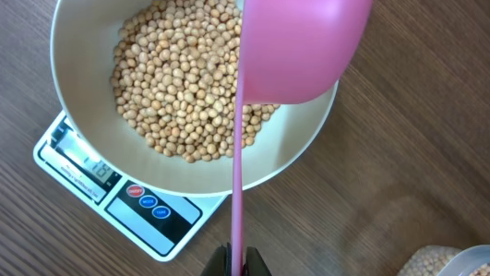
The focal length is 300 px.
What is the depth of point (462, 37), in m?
0.291
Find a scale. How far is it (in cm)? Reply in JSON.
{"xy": [159, 218], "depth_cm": 25.5}
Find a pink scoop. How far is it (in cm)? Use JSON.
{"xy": [304, 21], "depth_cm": 9.8}
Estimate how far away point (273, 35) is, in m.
0.102
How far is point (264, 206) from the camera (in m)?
0.280
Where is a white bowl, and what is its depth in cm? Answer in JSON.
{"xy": [95, 7], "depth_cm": 18.7}
